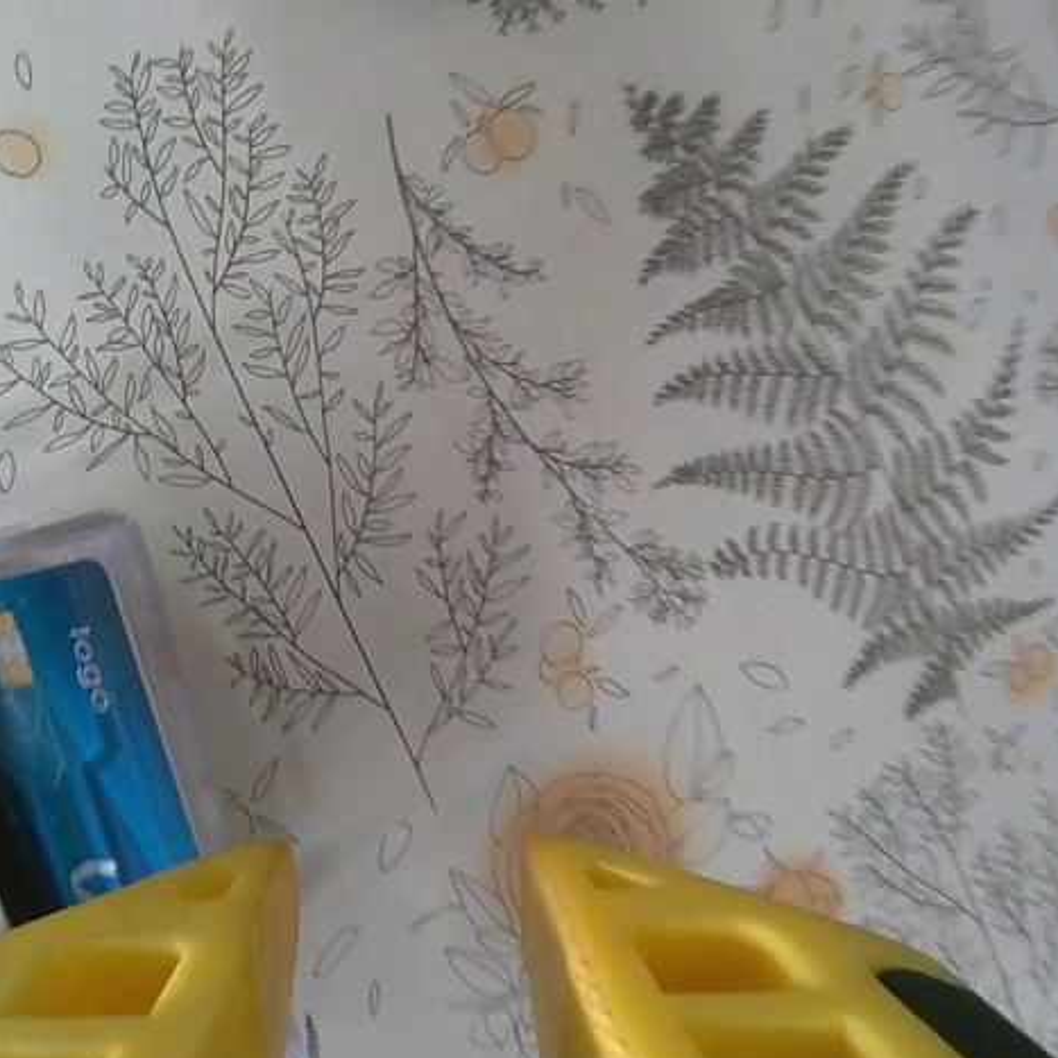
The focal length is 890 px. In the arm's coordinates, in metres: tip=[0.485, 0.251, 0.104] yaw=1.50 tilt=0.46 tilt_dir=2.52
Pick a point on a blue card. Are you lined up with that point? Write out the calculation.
Blue card: pixel (23, 658)
Going straight down, the gripper lands at: (299, 703)
Offset right in the picture ≈ -0.044 m
Offset up in the picture ≈ 0.019 m
Picture right, in the arm's axes = (cos(yaw), sin(yaw)) = (cos(1.50), sin(1.50)) = (0.071, 0.997)
Picture up, in the arm's axes = (-sin(yaw), cos(yaw)) = (-0.997, 0.071)
Move = offset right × picture right + offset up × picture up = -0.044 × (0.071, 0.997) + 0.019 × (-0.997, 0.071) = (-0.022, -0.043) m
Goal = tip + move = (0.485, 0.251) + (-0.022, -0.043) = (0.463, 0.208) m
Length of the move = √((-0.022)² + (-0.043)²) = 0.048 m
Lined up (within 0.02 m)? 0.048 ≥ 0.02, so no
